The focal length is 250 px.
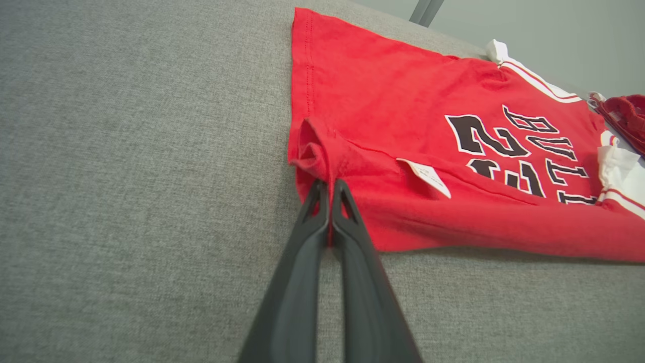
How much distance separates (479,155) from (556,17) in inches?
31.93

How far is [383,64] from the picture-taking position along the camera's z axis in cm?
24.1

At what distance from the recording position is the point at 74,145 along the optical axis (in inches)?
4.81

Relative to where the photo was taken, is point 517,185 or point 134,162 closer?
point 134,162

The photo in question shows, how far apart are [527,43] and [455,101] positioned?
757mm

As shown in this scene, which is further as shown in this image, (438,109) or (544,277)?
(438,109)

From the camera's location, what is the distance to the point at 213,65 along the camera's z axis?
0.178 meters

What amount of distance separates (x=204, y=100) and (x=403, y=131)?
146 mm

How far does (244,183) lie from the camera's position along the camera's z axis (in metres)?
0.138

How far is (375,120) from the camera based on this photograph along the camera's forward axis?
193mm

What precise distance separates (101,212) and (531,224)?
24.6 centimetres

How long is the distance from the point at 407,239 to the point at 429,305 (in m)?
0.037

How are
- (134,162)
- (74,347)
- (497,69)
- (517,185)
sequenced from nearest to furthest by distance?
(74,347), (134,162), (517,185), (497,69)

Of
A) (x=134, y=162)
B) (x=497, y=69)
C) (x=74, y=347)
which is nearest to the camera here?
(x=74, y=347)

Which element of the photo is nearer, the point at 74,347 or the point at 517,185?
the point at 74,347

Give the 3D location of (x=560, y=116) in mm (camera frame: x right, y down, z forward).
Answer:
(281, -70, 283)

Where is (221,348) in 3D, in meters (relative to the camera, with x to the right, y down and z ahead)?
(-0.043, 0.073, 0.102)

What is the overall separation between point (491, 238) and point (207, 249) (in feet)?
0.543

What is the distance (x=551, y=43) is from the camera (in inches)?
27.96

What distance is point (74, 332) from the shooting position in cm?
9.1

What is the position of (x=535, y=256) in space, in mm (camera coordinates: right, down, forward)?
(151, 57, 171)

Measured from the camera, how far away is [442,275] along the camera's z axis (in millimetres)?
146

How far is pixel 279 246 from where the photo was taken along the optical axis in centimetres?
12.7
